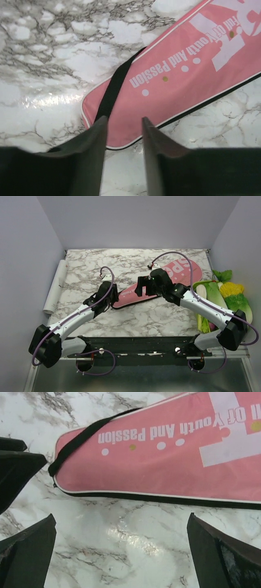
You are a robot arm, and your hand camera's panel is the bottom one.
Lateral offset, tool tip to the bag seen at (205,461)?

right: 0.098 m

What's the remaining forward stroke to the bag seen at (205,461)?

roughly 0.126 m

